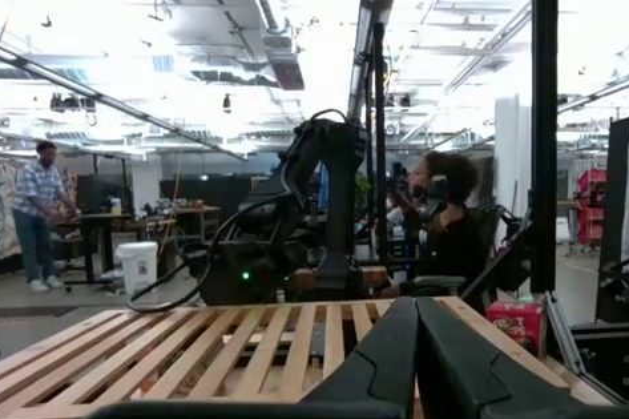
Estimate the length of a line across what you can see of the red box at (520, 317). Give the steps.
Real span ≈ 7.7 cm
Edge pixels: (499, 301), (543, 335)
Span in pixels = √((543 − 499)² + (335 − 301)²) = 56 px
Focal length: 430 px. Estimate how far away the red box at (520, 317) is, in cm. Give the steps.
Distance = focal length × real span ÷ span in pixels = 430 × 7.7 ÷ 56 = 59.1 cm
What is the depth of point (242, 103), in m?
5.041
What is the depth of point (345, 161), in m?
0.728
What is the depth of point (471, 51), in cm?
458.9
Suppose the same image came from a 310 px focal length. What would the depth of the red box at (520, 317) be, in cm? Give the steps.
Distance = focal length × real span ÷ span in pixels = 310 × 7.7 ÷ 56 = 42.6 cm
